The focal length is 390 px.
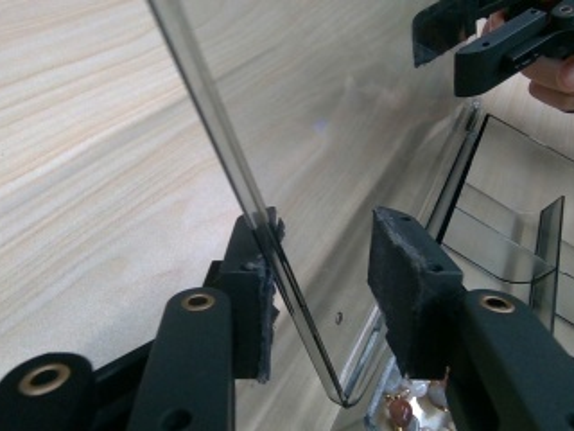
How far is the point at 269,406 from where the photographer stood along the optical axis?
0.137 metres

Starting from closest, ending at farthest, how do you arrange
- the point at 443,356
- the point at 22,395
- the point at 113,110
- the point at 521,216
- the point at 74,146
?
the point at 22,395
the point at 443,356
the point at 74,146
the point at 113,110
the point at 521,216

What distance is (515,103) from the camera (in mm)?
326

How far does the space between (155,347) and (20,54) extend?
22.7cm

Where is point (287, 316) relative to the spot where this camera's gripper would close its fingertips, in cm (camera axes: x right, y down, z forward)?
(-1.0, 3.4, 4.5)

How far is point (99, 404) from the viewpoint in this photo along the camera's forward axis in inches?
2.40

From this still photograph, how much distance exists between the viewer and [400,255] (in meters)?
0.082

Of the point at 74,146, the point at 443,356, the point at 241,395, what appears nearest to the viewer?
the point at 443,356

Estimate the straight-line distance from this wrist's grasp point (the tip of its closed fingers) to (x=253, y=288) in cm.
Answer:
4.2

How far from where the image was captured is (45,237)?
0.503 feet

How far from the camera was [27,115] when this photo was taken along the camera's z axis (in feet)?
0.617

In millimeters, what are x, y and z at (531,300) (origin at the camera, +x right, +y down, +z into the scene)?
(125, 43, 197)

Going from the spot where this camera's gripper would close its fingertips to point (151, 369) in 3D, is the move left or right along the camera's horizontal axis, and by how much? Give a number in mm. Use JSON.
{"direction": "left", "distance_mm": 29}

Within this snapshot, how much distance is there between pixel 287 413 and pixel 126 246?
9.0 centimetres

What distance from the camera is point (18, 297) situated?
0.452 ft

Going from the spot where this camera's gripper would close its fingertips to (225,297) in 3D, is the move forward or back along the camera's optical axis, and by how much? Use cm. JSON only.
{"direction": "back", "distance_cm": 4.2}

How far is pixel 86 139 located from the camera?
189mm

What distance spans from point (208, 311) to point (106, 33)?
24.1 centimetres

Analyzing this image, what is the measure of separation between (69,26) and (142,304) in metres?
0.193

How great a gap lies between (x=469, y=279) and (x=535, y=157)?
146 mm

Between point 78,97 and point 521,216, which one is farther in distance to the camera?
point 521,216

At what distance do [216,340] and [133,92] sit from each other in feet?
0.636

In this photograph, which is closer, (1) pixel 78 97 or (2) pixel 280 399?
(2) pixel 280 399

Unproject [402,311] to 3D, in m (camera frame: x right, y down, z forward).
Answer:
(0.024, 0.020, 0.079)

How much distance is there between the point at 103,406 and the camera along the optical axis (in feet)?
0.202

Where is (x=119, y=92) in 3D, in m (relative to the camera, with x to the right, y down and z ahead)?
(-0.092, -0.068, 0.214)
